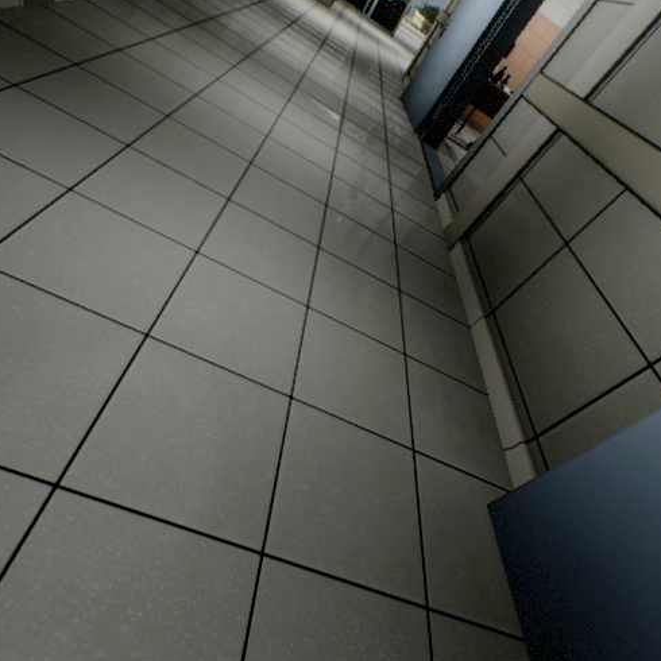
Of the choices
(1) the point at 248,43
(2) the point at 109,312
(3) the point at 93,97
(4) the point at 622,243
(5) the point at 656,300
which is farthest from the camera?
(1) the point at 248,43

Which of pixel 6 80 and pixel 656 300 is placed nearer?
pixel 656 300

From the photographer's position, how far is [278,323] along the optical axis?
1.66 meters

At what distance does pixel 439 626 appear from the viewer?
1196 mm

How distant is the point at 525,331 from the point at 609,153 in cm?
90

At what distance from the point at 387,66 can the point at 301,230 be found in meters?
7.21

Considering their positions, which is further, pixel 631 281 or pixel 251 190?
pixel 251 190

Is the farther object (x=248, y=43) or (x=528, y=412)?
(x=248, y=43)

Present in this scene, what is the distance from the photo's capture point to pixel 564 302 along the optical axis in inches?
76.9

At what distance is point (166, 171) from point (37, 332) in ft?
3.61

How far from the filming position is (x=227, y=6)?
4.72 meters

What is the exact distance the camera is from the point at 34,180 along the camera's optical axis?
4.87ft

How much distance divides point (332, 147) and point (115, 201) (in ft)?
6.95

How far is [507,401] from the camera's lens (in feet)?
6.48

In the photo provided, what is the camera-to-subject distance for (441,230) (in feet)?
11.0

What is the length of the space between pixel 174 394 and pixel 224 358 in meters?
0.23

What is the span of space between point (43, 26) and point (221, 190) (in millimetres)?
1431

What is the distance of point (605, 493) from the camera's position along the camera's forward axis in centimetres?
122

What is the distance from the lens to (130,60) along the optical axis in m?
2.53

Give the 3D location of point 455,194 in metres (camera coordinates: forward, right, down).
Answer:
(3.51, 1.00, -1.10)

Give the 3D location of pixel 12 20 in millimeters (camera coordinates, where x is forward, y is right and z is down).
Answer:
(2127, -1643, -1601)

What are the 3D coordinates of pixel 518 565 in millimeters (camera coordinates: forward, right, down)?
(1368, 575, 721)

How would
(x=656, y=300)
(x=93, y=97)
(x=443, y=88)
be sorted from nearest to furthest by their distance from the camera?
(x=656, y=300) < (x=93, y=97) < (x=443, y=88)
